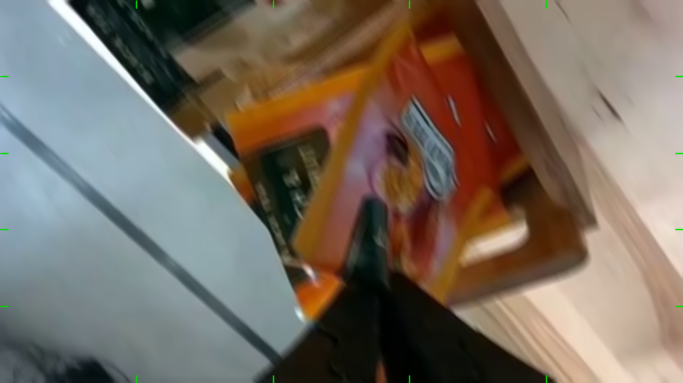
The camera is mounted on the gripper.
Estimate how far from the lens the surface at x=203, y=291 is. Around 1.57 m.
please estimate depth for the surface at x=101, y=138 Around 1.34 m.
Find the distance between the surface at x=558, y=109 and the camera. Around 0.16 m.
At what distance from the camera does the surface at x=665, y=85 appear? Around 0.15 m.
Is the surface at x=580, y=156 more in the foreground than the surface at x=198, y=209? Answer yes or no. Yes.
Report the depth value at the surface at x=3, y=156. Around 1.46 m.
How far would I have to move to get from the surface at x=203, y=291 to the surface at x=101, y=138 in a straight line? Around 0.59 m.
